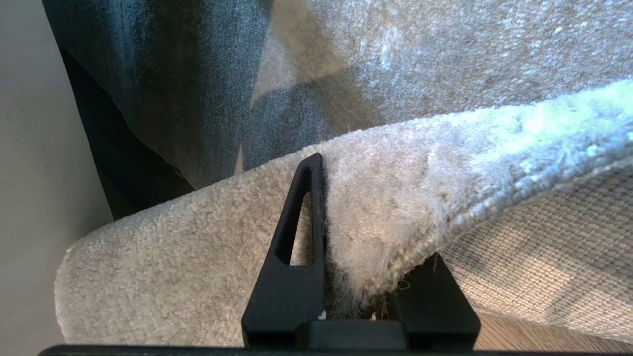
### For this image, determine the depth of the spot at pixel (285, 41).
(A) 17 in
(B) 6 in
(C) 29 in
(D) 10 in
(D) 10 in

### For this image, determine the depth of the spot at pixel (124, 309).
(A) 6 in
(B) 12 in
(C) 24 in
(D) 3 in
(A) 6 in

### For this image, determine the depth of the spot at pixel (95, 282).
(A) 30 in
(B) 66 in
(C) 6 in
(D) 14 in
(C) 6 in

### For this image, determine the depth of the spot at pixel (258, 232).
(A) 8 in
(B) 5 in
(B) 5 in

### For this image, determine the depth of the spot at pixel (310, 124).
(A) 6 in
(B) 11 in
(B) 11 in

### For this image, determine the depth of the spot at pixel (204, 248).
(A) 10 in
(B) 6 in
(B) 6 in

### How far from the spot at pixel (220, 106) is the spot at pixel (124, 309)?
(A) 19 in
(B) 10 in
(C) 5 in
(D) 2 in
(B) 10 in

